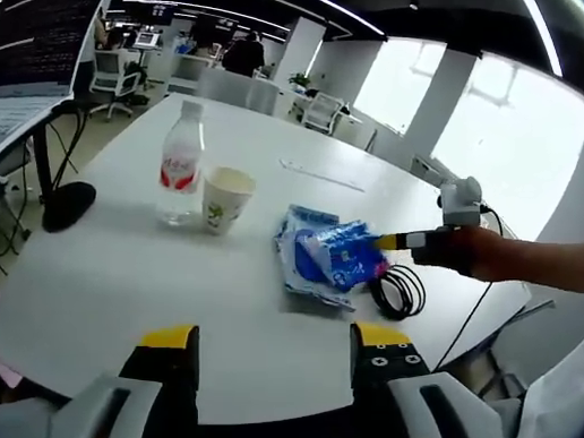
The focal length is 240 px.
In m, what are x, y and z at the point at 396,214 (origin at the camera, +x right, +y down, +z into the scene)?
(0.342, -0.016, 0.728)

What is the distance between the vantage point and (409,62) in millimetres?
3134

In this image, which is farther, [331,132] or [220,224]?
[331,132]

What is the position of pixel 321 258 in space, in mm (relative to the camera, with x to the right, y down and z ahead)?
(44, 58, 346)

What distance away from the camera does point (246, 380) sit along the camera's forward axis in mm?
191

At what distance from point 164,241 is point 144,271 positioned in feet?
0.19

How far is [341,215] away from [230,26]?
11.319 feet

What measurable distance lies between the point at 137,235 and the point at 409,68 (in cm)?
447.2

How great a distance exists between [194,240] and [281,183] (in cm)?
29.2

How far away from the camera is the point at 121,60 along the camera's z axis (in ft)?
5.53

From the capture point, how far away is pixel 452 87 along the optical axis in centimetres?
234.1

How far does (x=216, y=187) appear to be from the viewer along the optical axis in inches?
11.32

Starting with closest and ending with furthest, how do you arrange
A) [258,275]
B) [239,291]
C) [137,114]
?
[239,291] < [258,275] < [137,114]

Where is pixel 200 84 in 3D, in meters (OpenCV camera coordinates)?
(-0.451, -0.690, 1.014)

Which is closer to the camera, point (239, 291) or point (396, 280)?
point (239, 291)

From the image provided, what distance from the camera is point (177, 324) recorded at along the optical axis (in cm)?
20.8

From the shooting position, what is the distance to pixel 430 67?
2.72 metres

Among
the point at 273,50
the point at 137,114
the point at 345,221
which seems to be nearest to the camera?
the point at 345,221

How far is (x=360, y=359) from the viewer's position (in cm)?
8.2

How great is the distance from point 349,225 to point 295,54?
6.05m

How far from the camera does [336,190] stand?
66.4 centimetres

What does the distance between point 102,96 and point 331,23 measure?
518.3 cm

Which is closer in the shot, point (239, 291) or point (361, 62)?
point (239, 291)
